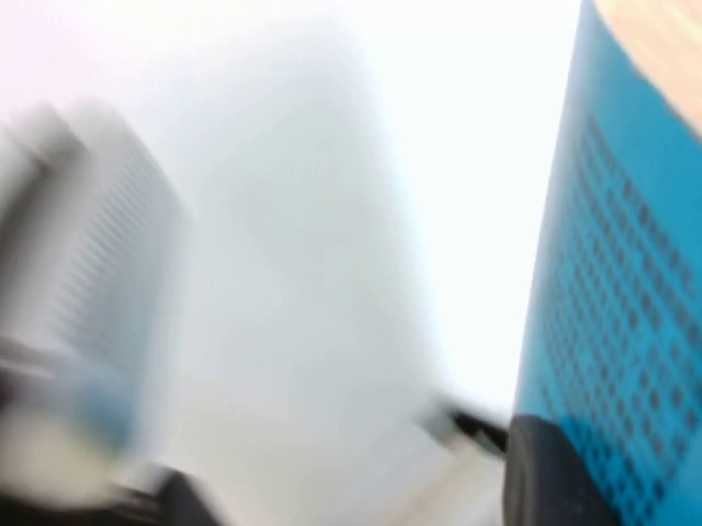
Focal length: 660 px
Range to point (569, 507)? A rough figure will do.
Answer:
3 in
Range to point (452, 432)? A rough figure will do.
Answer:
18 in
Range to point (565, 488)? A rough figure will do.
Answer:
3 in
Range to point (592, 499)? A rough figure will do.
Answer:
3 in
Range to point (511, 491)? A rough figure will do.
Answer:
4 in
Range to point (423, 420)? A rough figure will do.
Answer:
18 in
